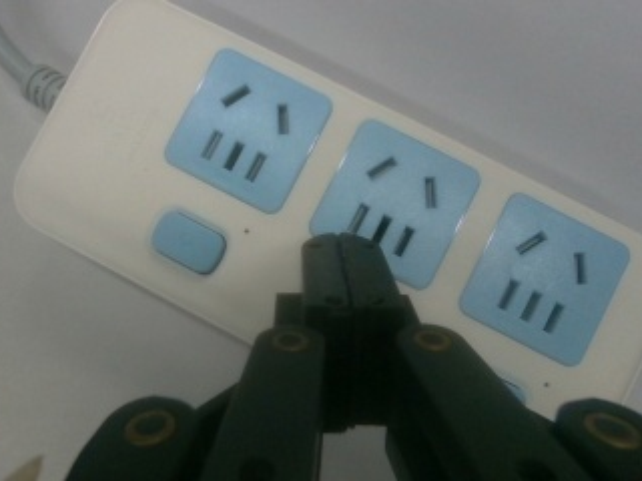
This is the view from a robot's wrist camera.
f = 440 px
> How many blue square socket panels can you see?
There are three blue square socket panels.
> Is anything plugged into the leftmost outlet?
No, it's empty.
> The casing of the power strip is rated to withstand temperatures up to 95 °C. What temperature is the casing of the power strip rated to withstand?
The casing is rated to withstand up to 95 °C.
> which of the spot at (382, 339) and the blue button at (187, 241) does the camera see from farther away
The blue button at (187, 241).
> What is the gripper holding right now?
It doesn't appear to be holding anything; its dark jaws are closed together.
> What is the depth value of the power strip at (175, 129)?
Roughly 110 mm.
